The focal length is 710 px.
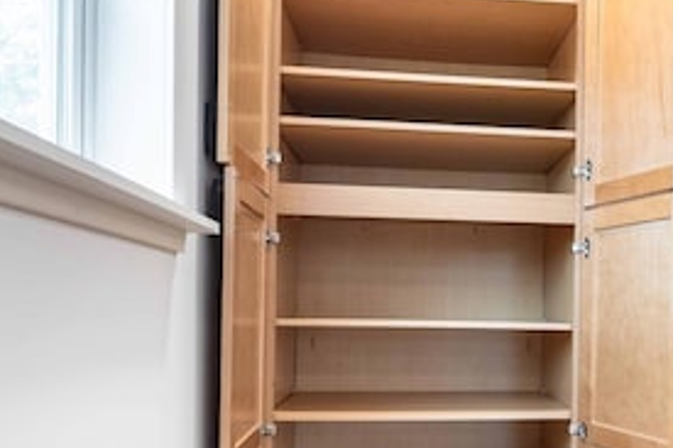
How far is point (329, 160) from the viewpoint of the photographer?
103 inches

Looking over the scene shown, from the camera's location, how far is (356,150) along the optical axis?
2.44 metres

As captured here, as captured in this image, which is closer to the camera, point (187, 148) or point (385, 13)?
point (187, 148)

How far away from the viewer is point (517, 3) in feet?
6.96

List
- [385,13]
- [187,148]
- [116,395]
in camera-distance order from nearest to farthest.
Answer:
[116,395], [187,148], [385,13]

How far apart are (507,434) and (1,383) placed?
77.6 inches

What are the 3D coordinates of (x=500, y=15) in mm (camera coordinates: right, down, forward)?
(518, -640, 2226)

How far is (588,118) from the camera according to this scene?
2.00 m

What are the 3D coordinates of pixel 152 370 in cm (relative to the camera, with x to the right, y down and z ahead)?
(-30, 26, 131)

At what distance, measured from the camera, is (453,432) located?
251 cm

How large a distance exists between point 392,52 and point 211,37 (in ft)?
3.49

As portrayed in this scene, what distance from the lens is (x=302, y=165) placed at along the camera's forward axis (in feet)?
8.81

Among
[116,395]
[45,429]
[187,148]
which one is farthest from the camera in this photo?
[187,148]

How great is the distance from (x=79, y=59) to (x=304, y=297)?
1.33 meters

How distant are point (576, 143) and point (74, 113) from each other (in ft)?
4.26

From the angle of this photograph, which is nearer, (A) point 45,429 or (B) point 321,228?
(A) point 45,429

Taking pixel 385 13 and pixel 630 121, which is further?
pixel 385 13

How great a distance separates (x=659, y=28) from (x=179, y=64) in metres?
1.12

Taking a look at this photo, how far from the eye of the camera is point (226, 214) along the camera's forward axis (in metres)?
1.58

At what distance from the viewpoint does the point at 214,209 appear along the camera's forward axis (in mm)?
1675

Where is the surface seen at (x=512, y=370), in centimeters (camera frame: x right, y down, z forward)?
(65, 54, 251)

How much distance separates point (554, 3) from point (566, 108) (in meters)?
0.32

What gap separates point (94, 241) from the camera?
109 cm
